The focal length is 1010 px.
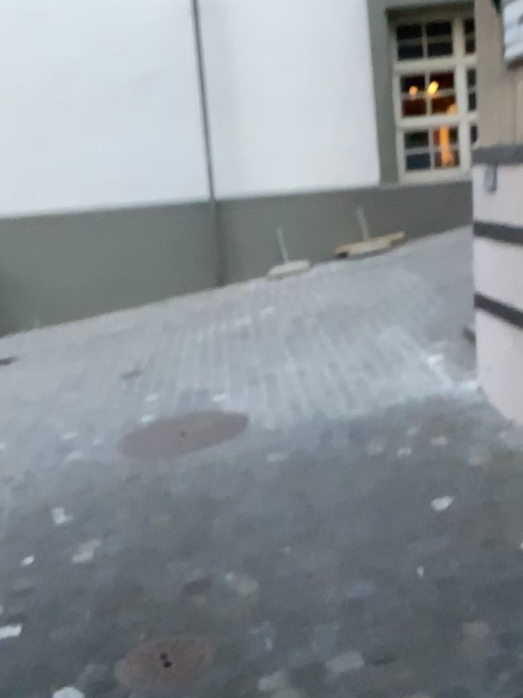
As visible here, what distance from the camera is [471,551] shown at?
3.22m

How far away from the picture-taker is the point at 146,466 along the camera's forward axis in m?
4.64

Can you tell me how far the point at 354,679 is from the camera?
266cm

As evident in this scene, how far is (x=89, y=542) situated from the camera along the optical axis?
12.7 feet

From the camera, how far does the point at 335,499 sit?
12.7 ft

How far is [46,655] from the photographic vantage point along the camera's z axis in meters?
3.06

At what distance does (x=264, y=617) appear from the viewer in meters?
3.06

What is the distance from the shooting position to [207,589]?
10.9 ft

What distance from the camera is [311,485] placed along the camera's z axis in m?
4.06
